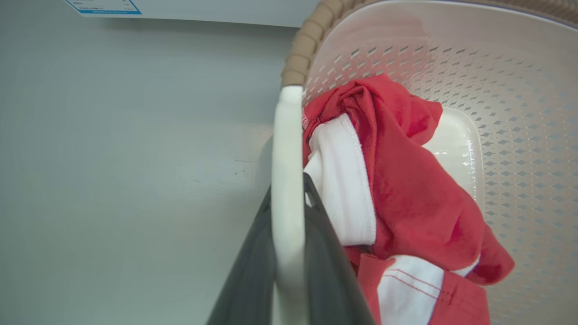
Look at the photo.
Prompt: distance from camera to the surface at column 495, row 100 (cm)? Just the number.
Response: 21.1

Prompt: Tell me the depth offset from the surface at column 449, row 265 to the surface at column 476, row 141. Answer in cm. Just the number.
Response: 14.0

Prompt: Out of the surface at column 319, row 101 and the surface at column 487, row 104, which one is the farther away?
Response: surface at column 487, row 104

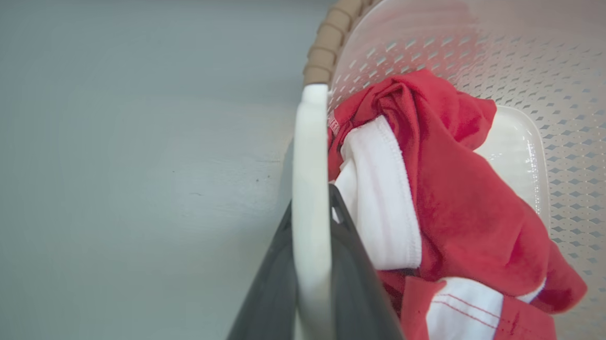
Prompt: distance from camera to the surface at column 37, row 260 (cm)? Just the number.
Response: 19.6

Prompt: Out of the surface at column 440, row 196 and the surface at column 192, row 316, which one is the farther away?
Response: surface at column 192, row 316

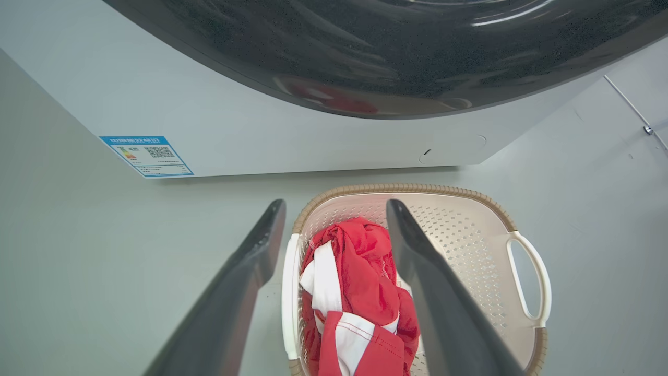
Prompt: distance from camera to the surface at column 92, row 243 (cm)? Just the number.
Response: 33.8

Prompt: Out of the surface at column 146, row 286 and the surface at column 59, row 82, which one is the farther away?
Response: surface at column 146, row 286

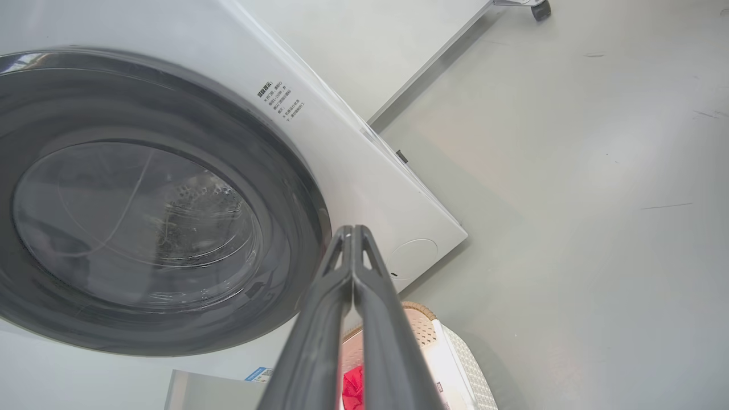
Prompt: distance from camera to the surface at column 523, row 46 (cm)? Just the number.
Response: 74.7

